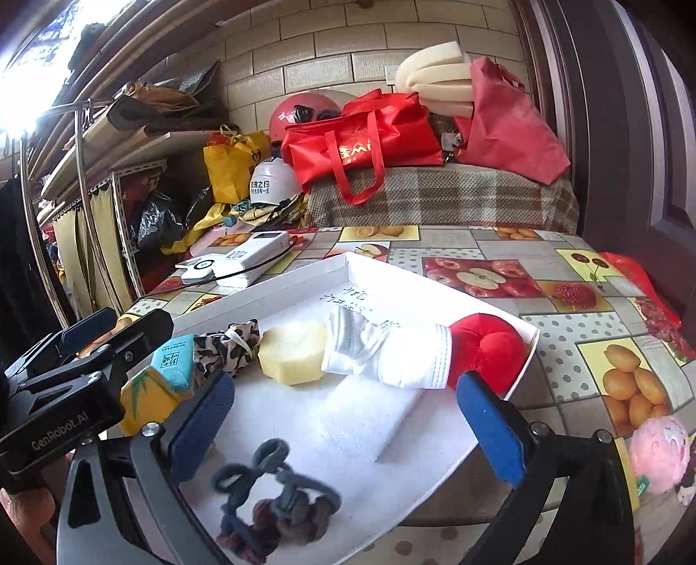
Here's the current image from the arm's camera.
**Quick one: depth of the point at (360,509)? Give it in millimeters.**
About 113 mm

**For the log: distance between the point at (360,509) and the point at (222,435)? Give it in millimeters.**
About 110 mm

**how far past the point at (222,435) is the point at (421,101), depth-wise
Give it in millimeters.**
About 423 mm

